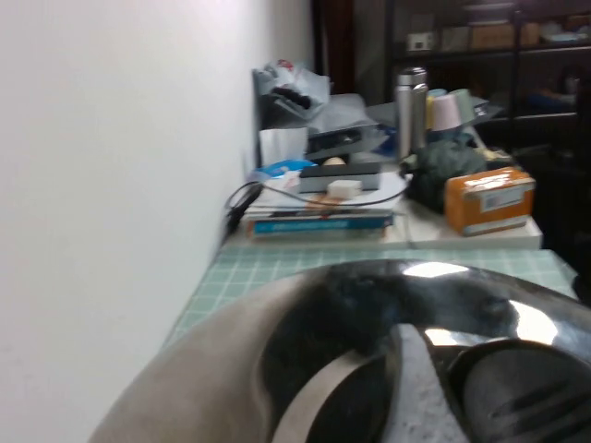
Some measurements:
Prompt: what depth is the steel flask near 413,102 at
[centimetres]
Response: Approx. 179.7 cm.

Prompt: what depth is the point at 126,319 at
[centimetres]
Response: Approx. 74.7 cm.

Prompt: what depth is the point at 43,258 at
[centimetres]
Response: Approx. 56.3 cm.

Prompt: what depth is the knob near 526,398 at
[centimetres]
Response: Approx. 11.5 cm.

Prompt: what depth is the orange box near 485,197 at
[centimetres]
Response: Approx. 107.0 cm.

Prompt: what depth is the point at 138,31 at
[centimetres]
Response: Approx. 78.9 cm.

